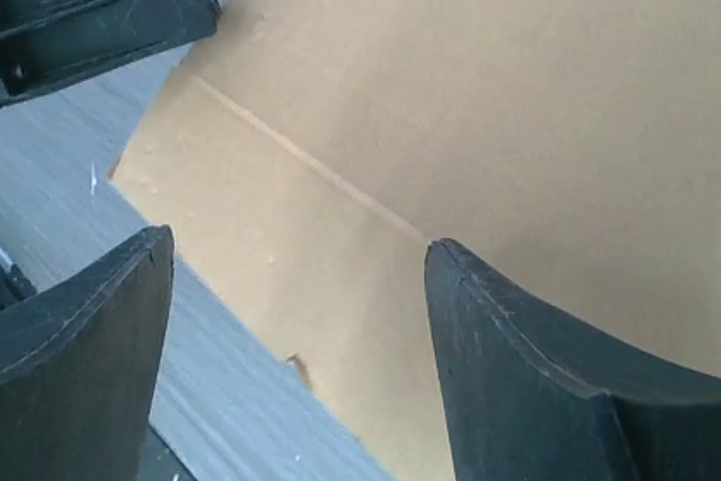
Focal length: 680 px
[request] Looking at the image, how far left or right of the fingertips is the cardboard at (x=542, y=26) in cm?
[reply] Should be 7.5 cm right.
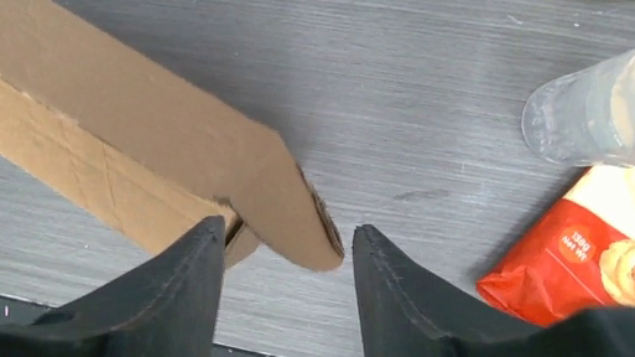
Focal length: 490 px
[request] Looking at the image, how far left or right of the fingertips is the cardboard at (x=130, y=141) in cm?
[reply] Should be 6.1 cm left.
